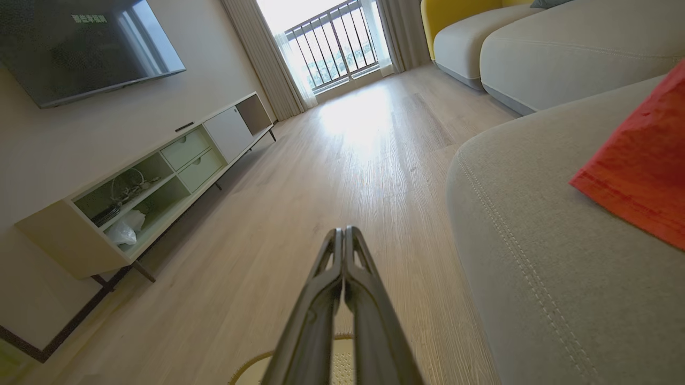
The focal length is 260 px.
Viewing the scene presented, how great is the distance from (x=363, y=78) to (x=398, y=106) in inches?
64.78

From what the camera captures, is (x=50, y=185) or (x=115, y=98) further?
(x=115, y=98)

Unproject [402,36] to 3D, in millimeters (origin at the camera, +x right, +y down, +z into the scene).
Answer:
(723, -1859, 3118)

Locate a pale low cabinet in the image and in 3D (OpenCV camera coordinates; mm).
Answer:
[161, 176], at (-1010, -92, 1470)

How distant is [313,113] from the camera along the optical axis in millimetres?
3131

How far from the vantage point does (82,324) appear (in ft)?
3.830

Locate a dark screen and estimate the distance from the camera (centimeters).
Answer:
[85, 42], 142.9 centimeters

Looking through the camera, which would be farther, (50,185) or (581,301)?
(50,185)

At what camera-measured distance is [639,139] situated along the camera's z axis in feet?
0.681

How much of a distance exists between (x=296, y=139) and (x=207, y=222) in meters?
1.113

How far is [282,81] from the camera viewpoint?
337.0 cm

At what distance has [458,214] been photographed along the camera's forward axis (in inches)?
17.42

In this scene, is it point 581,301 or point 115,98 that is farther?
point 115,98

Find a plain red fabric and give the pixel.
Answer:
(642, 165)

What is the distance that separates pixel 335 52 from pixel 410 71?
104.7 centimetres

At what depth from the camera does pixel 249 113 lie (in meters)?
2.312

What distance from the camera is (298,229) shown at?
3.606 feet

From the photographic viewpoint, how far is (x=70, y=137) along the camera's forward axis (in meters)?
1.323

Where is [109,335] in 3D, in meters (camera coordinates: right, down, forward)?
(-0.916, 0.565, 1.009)

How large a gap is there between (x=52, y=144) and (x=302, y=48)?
285.8 centimetres
